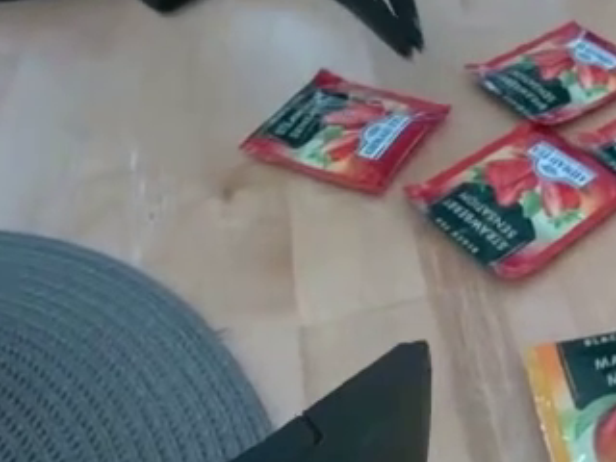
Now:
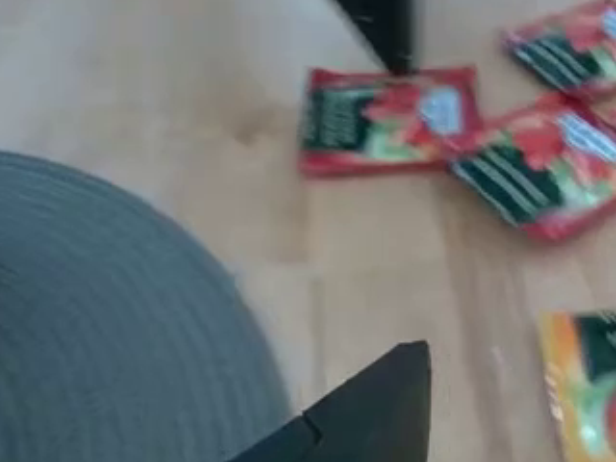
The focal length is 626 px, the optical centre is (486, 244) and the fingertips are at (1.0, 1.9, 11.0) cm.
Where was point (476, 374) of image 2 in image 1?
[464, 410]
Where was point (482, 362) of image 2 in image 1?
[470, 398]
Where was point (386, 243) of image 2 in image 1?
[369, 287]
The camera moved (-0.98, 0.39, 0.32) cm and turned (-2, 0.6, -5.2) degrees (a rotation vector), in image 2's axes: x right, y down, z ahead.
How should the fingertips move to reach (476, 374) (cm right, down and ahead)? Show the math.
Match in image 1: (464, 410)
Lens distortion: small
Without the rotation = (464, 410) rotated by (2, -0.6, 5.2) degrees = (444, 384)
Disparity in x = 444 − 476 = -32 px
Pixels from centre = 444 − 486 = -42 px
Depth = (focal length × move right − pixels from centre × move ahead) / disparity = (626 × (-0.98) − (-42) × 0.32) / (-32) = (-613.48 − (-13.44)) / (-32) = -600.04 / (-32) = 18.8 cm
Right of the camera = (x − centre x) × depth / focal length = (476 − 486) × 18.8 / 626 = -0.3 cm
Down from the camera = (y − centre y) × depth / focal length = (374 − 244) × 18.8 / 626 = 3.9 cm
Offset = (right, down, depth) − fingertips = (-0.3, 3.9, 18.8) − (1.0, 1.9, 11.0) = (-1.3, 2.0, 7.8) cm
Between the fingers? no
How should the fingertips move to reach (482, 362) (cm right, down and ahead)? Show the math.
Match in image 1: (470, 398)
Lens distortion: small
Without the rotation = (470, 398) rotated by (2, -0.6, 5.2) degrees = (451, 373)
Disparity in x = 451 − 482 = -31 px
Pixels from centre = 451 − 486 = -35 px
Depth = (focal length × move right − pixels from centre × move ahead) / disparity = (626 × (-0.98) − (-35) × 0.32) / (-31) = (-613.48 − (-11.2)) / (-31) = -602.28 / (-31) = 19.4 cm
Right of the camera = (x − centre x) × depth / focal length = (482 − 486) × 19.4 / 626 = -0.1 cm
Down from the camera = (y − centre y) × depth / focal length = (362 − 244) × 19.4 / 626 = 3.7 cm
Offset = (right, down, depth) − fingertips = (-0.1, 3.7, 19.4) − (1.0, 1.9, 11.0) = (-1.1, 1.8, 8.4) cm
Between the fingers? no
